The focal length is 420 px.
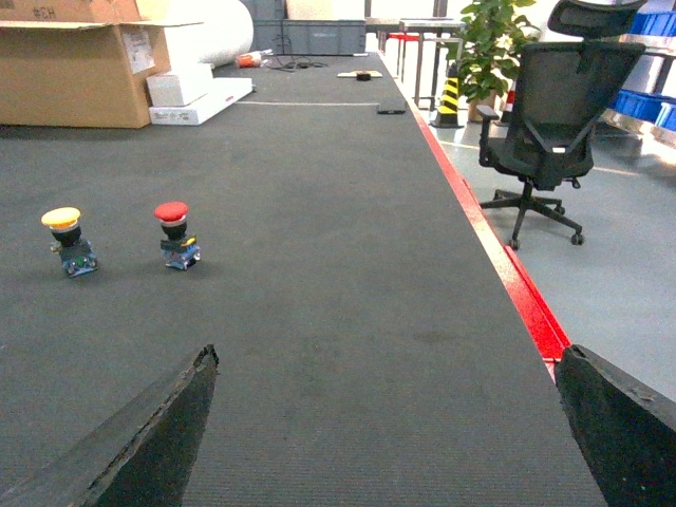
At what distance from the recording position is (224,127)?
1.16 meters

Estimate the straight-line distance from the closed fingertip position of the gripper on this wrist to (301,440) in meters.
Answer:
0.26

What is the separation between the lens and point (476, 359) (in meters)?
0.41

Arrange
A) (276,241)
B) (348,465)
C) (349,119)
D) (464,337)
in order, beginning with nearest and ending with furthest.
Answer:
(348,465)
(464,337)
(276,241)
(349,119)

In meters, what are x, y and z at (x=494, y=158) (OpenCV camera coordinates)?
(0.773, -0.529, 2.178)

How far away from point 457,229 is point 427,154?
0.37 metres

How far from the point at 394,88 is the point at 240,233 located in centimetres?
130.9

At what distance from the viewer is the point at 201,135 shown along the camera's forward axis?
1090 millimetres

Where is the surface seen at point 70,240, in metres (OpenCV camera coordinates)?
(-0.324, -0.025, 0.500)

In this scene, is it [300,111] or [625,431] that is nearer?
[625,431]

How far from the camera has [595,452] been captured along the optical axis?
88mm

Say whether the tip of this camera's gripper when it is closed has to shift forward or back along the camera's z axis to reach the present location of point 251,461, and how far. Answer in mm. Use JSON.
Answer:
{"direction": "forward", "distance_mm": 215}

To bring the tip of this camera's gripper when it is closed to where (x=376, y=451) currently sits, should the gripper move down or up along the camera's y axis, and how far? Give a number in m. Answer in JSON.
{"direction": "down", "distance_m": 0.123}

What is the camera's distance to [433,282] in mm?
524

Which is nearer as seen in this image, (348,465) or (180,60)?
(348,465)

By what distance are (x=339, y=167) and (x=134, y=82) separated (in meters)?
0.63

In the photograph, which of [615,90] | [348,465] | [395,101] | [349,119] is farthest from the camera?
[615,90]

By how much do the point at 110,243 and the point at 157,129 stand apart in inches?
25.86

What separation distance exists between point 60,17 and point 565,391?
4.435ft

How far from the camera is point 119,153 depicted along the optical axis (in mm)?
965

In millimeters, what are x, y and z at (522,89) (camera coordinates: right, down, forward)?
(794, -771, 1886)

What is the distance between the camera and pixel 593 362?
93mm

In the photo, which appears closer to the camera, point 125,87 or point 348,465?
point 348,465

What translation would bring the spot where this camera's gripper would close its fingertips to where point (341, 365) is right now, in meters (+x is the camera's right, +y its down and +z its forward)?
(-0.012, 0.075, 0.296)

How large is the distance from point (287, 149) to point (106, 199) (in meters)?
0.41

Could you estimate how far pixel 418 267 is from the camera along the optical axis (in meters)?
0.56

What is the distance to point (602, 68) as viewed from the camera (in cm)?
180.8
